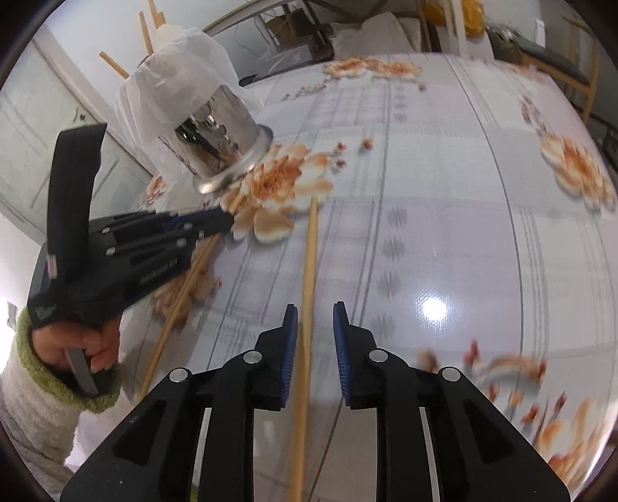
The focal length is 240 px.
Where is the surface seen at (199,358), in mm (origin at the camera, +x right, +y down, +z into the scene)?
(-87, 78, 150)

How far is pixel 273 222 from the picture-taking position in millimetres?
186

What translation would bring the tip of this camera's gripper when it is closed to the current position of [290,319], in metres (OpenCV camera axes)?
(-0.013, -0.007, -0.025)

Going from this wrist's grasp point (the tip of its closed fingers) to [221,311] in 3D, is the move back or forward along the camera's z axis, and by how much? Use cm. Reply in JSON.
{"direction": "forward", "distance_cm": 3.4}

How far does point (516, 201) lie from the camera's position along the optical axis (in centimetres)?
12.2

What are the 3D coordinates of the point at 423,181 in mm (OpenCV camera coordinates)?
(79, -53, 156)

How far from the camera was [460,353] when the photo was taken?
0.328 ft

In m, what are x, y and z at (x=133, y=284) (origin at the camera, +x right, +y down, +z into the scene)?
(-0.098, 0.016, 0.099)

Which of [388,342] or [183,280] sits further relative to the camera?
[183,280]

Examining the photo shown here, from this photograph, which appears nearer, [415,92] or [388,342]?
[388,342]

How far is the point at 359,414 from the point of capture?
103mm

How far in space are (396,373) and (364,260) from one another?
8.5 centimetres

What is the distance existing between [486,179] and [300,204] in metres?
0.149

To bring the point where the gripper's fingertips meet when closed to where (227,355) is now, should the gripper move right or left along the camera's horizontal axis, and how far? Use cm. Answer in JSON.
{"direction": "left", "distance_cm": 6.2}

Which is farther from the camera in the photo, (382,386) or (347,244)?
(347,244)

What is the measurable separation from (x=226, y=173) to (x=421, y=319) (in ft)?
0.744

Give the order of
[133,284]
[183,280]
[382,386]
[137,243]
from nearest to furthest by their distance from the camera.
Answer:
1. [382,386]
2. [133,284]
3. [137,243]
4. [183,280]

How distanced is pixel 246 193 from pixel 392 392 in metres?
0.207

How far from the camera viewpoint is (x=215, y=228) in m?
0.181

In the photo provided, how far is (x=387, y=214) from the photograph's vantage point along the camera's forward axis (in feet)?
0.505

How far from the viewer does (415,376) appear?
2.61 inches

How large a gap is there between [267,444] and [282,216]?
165 millimetres

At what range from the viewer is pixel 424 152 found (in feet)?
0.552

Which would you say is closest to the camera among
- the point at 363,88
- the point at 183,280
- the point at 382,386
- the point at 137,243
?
the point at 382,386

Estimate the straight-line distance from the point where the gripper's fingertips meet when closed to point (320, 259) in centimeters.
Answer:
4.2

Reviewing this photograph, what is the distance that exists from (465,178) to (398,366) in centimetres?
14.5

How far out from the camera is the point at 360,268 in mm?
143
